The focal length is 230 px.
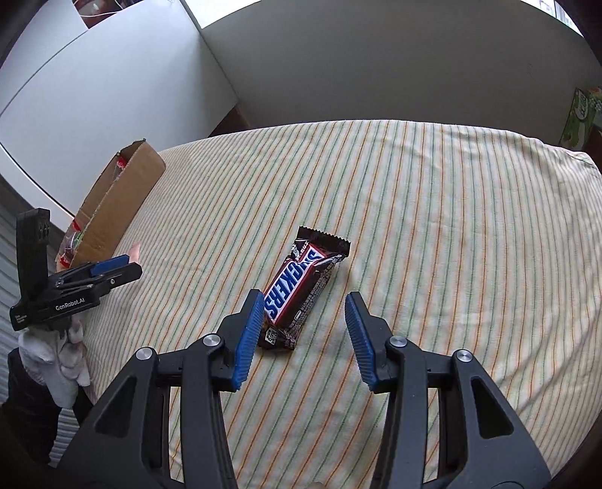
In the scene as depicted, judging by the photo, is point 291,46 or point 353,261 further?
point 291,46

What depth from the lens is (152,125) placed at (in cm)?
44.9

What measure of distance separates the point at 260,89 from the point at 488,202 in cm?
73.2

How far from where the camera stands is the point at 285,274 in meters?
0.139

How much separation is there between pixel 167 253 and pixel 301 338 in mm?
171

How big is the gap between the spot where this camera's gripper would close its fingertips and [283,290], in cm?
1.5

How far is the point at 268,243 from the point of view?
0.180 meters

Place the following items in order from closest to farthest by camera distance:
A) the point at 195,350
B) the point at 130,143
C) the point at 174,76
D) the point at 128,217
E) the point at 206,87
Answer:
the point at 195,350, the point at 128,217, the point at 130,143, the point at 174,76, the point at 206,87

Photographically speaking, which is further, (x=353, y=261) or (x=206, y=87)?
(x=206, y=87)

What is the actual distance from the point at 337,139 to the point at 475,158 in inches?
5.33

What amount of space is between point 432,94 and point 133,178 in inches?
27.51

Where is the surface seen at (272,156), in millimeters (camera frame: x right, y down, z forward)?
(-31, -85, 233)

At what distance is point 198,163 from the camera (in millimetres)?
282

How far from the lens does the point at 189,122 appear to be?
55.3 cm

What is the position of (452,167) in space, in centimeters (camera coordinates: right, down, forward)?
(12.4, -5.8, 15.7)

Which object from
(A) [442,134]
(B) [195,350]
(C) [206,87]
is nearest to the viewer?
(B) [195,350]

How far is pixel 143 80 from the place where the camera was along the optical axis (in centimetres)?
37.6

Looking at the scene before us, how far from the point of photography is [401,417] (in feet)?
0.139

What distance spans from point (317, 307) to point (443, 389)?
93 millimetres

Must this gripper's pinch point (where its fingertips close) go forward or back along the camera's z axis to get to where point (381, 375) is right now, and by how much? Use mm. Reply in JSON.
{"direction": "back", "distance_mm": 65}

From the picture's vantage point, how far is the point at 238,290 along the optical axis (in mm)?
167

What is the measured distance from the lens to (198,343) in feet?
0.237

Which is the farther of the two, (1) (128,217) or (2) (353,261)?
(1) (128,217)

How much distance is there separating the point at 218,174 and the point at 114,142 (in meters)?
0.381

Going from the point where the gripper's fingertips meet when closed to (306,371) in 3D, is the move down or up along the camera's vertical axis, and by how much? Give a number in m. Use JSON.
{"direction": "down", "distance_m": 0.044}

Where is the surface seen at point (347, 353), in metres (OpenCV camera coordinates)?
(0.026, 0.068, 0.121)

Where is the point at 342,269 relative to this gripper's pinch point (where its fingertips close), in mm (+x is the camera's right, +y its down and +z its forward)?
(25, -16, 20)
